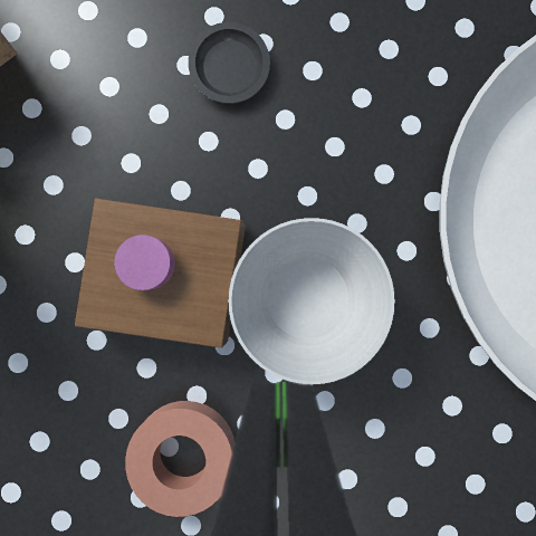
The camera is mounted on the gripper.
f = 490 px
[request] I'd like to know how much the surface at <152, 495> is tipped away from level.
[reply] approximately 0°
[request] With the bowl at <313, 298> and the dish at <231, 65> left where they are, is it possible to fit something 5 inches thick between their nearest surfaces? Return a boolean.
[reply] false
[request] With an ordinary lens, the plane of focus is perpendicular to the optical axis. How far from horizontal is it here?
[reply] approximately 2°
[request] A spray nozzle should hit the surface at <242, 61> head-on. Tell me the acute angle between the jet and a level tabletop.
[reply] approximately 90°
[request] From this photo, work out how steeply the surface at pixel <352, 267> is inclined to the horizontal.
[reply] approximately 64°
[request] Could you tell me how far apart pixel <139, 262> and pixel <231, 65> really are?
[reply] approximately 6 inches
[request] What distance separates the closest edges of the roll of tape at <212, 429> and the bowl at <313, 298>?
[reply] approximately 2 inches
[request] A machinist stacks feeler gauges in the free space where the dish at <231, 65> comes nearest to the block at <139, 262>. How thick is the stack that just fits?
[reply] approximately 3 inches
